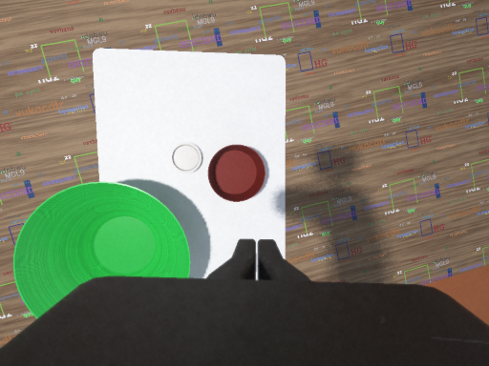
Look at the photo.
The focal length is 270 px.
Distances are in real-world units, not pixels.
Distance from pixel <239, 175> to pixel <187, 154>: 10.4 cm
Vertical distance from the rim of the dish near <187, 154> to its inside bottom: 0.7 cm
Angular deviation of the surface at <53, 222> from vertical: 36°
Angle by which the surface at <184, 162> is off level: 0°
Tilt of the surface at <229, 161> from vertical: 90°
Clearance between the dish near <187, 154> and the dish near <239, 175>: 2.1 cm
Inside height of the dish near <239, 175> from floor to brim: 4.1 cm
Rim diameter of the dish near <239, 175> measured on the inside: 9.9 cm
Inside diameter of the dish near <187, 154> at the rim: 4.9 cm
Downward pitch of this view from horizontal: 81°
